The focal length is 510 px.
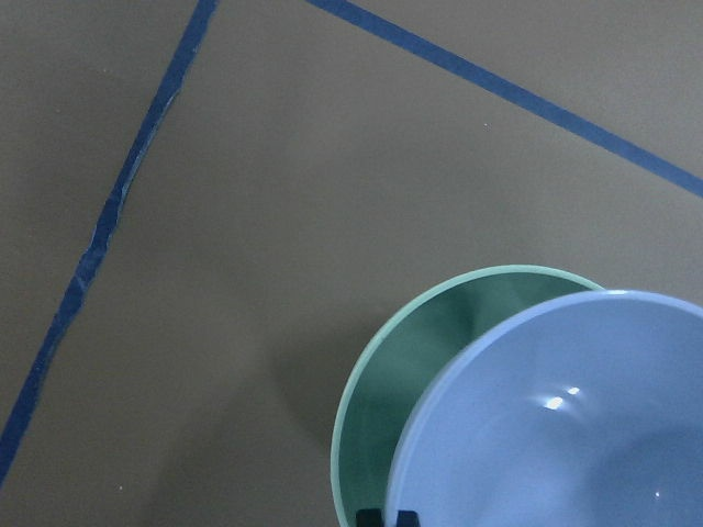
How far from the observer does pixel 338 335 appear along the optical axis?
26.5cm

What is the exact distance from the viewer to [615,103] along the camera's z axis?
0.935ft

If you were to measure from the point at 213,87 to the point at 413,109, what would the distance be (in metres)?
0.103

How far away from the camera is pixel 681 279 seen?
0.291 m

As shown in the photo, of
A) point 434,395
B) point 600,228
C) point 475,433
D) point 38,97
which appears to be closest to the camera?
point 434,395

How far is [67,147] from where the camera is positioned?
0.810 ft

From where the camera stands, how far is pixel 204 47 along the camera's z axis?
256 mm

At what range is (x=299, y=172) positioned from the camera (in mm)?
262

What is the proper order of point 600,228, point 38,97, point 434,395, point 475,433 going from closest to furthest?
1. point 434,395
2. point 475,433
3. point 38,97
4. point 600,228

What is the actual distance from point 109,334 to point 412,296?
0.153m

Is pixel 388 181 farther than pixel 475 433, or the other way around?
pixel 388 181

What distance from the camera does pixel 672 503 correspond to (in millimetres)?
196

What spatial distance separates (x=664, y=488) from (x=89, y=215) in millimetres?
278

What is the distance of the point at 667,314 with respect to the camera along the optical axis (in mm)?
178

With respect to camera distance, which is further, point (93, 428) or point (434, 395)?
point (93, 428)

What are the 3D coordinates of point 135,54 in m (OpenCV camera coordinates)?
(-0.106, -0.104, 0.251)

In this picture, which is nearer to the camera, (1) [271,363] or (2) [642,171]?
(1) [271,363]

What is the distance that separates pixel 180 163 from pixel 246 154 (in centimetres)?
3.3

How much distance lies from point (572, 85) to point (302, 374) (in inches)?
8.49

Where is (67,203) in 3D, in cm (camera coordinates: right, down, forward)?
(-13.8, -3.0, 24.7)

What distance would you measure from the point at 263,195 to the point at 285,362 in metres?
0.086

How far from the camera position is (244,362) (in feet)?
0.849

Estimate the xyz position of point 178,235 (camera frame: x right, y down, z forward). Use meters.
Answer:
(-0.086, -0.015, 0.254)
